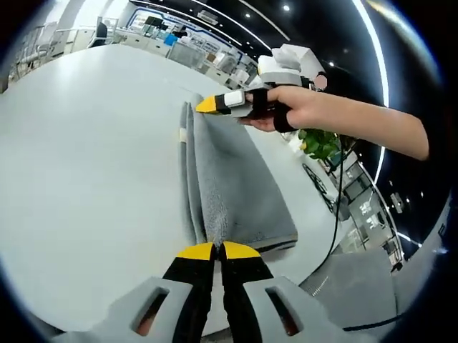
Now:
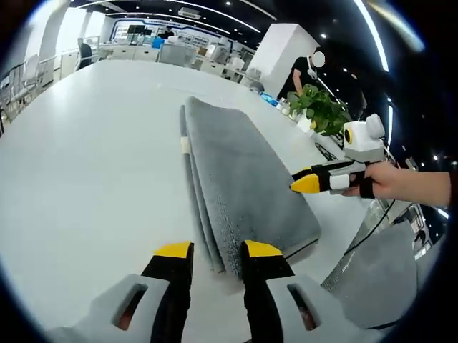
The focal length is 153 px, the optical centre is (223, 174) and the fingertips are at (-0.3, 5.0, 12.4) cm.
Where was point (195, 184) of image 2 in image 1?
[188, 173]
